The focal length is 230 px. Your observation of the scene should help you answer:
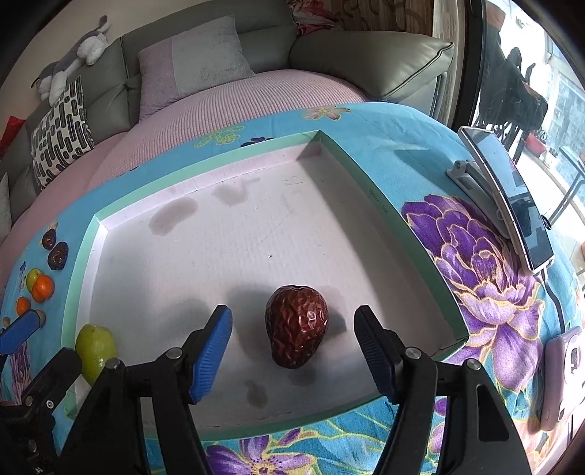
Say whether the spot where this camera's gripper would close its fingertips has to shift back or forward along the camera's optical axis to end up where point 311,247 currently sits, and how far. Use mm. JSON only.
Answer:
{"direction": "forward", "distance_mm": 37}

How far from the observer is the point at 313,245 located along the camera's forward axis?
16.7 centimetres

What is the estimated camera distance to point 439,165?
0.212 m

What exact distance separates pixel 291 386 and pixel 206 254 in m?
0.120

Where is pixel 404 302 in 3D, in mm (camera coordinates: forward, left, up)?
(132, -75, -34)

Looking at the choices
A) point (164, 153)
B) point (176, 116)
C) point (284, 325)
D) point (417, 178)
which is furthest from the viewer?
point (176, 116)

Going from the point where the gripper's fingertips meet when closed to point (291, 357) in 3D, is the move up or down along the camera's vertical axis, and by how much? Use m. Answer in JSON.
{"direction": "down", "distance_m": 0.018}

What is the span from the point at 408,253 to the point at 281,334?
98mm

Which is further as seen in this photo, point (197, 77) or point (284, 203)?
point (197, 77)

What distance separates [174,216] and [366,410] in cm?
23.5

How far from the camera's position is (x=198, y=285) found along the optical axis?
158 mm

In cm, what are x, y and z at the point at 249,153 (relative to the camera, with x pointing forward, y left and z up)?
(21.7, 4.4, 10.3)

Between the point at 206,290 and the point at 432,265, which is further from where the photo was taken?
the point at 206,290

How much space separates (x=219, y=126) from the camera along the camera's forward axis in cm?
36.5

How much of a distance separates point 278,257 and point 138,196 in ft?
0.604

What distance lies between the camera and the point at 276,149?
0.731ft

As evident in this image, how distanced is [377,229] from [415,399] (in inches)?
5.30

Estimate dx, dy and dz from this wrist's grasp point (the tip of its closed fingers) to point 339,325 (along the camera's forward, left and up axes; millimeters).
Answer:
(2, -29, -9)

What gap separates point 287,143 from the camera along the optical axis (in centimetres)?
22.1

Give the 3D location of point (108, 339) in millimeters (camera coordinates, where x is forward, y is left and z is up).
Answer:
(116, 137, -67)

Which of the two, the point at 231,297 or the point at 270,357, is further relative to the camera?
the point at 231,297

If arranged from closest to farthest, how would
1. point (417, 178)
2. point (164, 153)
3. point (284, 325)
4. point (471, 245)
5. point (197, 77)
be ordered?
point (284, 325) → point (471, 245) → point (417, 178) → point (164, 153) → point (197, 77)

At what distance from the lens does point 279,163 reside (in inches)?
9.22

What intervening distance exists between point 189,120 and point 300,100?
0.774 feet

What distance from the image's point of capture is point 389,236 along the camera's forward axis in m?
0.154

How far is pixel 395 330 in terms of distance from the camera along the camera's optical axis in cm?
12.3

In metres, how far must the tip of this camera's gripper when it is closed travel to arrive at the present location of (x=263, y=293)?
0.029
